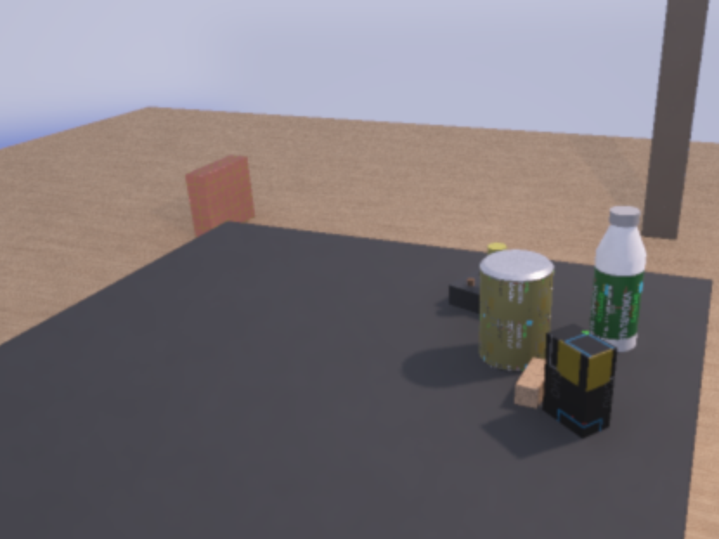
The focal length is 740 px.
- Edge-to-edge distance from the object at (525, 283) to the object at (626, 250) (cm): 5.4 centimetres
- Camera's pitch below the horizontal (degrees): 23°
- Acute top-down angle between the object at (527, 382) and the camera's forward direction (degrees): 31°
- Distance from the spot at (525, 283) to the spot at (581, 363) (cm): 11.6 centimetres
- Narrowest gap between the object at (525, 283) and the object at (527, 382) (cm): 0.7 centimetres
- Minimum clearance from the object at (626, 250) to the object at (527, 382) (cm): 8.6 centimetres
